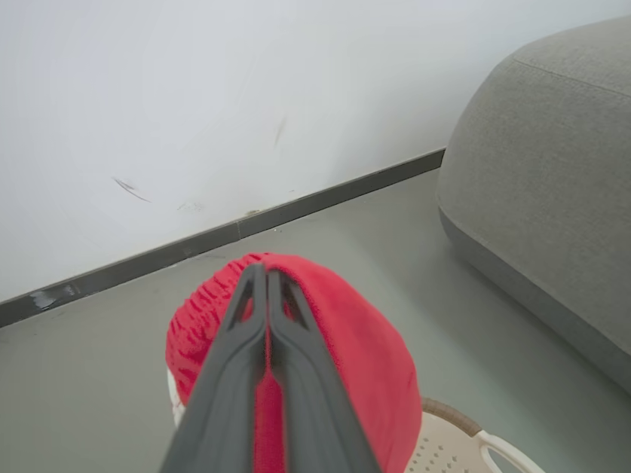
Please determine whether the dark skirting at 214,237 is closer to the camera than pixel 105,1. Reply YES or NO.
NO
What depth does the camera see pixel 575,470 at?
17.6 inches
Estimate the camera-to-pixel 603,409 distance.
19.6 inches
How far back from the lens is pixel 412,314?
24.4 inches
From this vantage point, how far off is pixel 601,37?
17.5 inches
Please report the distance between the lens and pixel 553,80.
17.0 inches
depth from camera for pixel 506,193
19.5 inches
